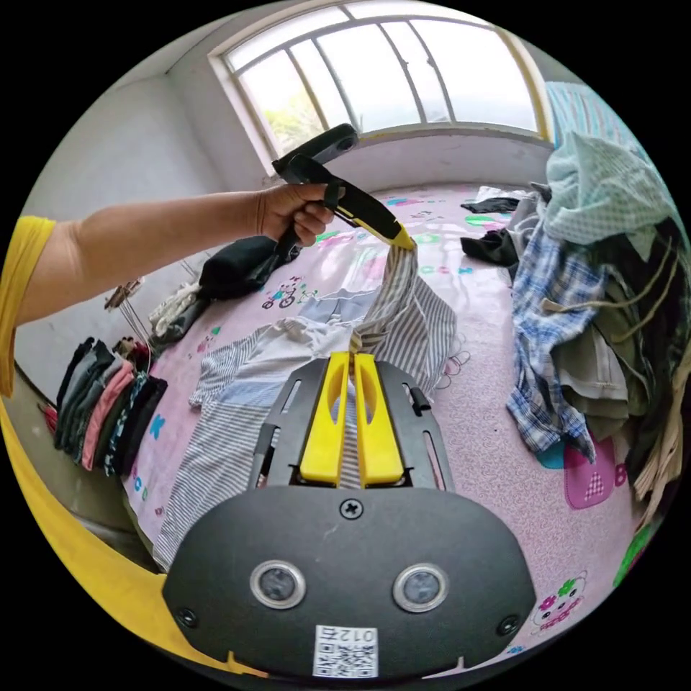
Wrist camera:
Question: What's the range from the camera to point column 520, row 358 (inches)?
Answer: 9.3 in

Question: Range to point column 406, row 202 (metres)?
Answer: 0.910 m

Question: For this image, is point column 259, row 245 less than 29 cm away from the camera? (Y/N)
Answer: N

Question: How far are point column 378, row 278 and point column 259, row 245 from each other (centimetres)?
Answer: 50.1 cm

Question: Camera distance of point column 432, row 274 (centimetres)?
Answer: 45.4 cm

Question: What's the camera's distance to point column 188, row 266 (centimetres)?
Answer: 107.5 cm

